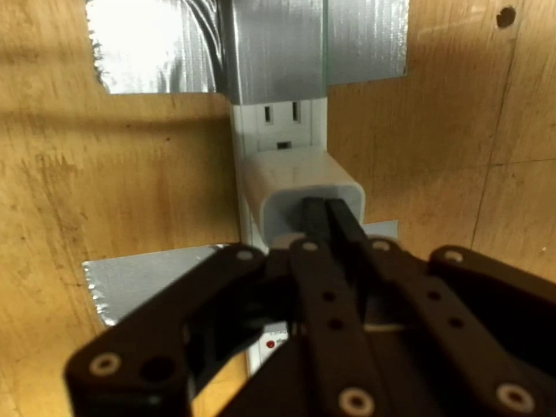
Report the depth value at the spot at pixel (143, 216).
[A] 0.062 meters [B] 0.235 meters [C] 0.121 meters [D] 0.032 meters

B

In this picture, how far from the camera is the spot at pixel (274, 321)?
[A] 0.127 meters [B] 0.055 meters [C] 0.036 meters [D] 0.083 meters

A

In the actual world, the spot at pixel (357, 170) is how far from the spot at pixel (303, 90)?
[A] 0.072 meters [B] 0.135 meters [C] 0.476 meters [D] 0.253 meters

A

From the camera's point of view, which is nearer: the spot at pixel (357, 170) or the spot at pixel (303, 90)?
[A] the spot at pixel (357, 170) [B] the spot at pixel (303, 90)

B

Tell me the distance from the viewpoint to the spot at pixel (357, 359).
[A] 0.075 meters [B] 0.589 meters [C] 0.297 meters [D] 0.150 meters

A

Tell me how far into the scene the spot at pixel (450, 110) sits, measured from the camera.
[A] 0.370 meters [B] 0.243 meters

B

How far does the spot at pixel (262, 43) lie from the point of view of this shot?
[A] 0.181 meters [B] 0.291 meters

A

